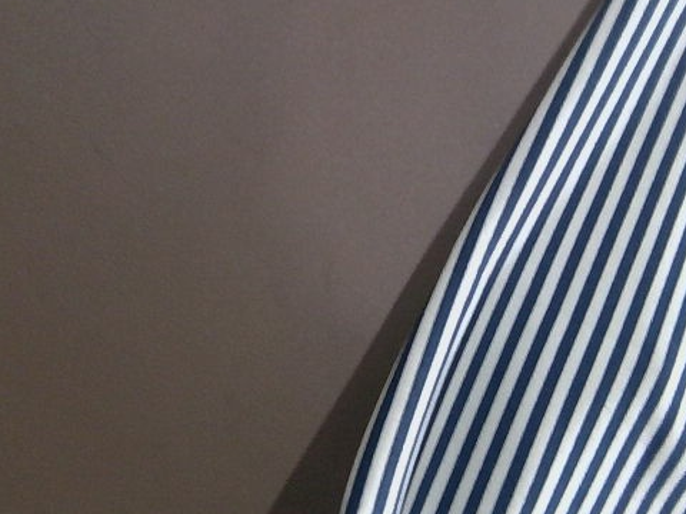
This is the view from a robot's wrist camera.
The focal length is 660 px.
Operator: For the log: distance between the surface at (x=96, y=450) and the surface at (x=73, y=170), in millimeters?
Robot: 73
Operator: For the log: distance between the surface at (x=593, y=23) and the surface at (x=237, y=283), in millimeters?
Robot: 124
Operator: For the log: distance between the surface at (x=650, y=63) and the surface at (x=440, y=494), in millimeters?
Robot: 133
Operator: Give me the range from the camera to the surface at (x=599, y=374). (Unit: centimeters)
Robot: 17.5
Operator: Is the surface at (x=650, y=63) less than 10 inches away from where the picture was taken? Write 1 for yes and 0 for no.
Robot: 1
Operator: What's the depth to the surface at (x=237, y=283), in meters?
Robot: 0.175
